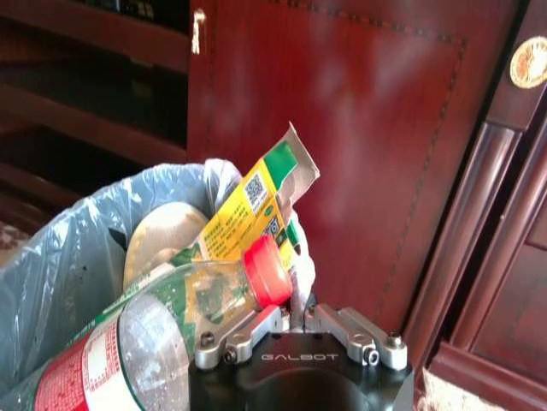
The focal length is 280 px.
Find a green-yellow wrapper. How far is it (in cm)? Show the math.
Location: (249, 206)
Opposite edges: (232, 192), (285, 236)
Size in pixels = √((285 − 232)² + (236 − 192)²) = 69 px
Actual size ≈ 5.4 cm
Depth = focal length × actual size / size in pixels = 280 × 5.4 / 69 = 21.9 cm
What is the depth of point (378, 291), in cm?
49.5
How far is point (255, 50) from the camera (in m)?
0.437
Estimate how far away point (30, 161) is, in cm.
72.2
